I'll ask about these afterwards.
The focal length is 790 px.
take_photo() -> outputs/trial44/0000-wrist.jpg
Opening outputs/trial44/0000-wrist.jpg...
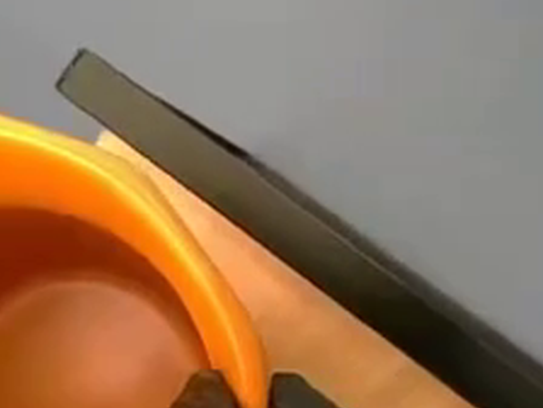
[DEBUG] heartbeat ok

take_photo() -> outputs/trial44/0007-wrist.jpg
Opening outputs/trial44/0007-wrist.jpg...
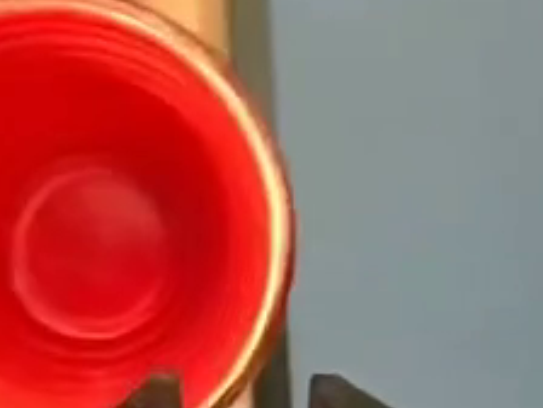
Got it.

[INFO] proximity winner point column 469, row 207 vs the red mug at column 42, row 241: red mug at column 42, row 241
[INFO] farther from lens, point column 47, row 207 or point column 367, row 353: point column 367, row 353
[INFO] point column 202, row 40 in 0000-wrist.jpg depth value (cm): 35
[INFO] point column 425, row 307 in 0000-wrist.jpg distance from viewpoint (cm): 15
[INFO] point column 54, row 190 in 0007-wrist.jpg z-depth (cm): 18
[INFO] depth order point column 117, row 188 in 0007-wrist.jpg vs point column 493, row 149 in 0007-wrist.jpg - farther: point column 493, row 149 in 0007-wrist.jpg
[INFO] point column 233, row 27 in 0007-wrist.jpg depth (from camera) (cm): 21
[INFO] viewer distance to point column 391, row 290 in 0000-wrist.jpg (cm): 15
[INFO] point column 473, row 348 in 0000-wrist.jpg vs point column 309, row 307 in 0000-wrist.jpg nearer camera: point column 473, row 348 in 0000-wrist.jpg
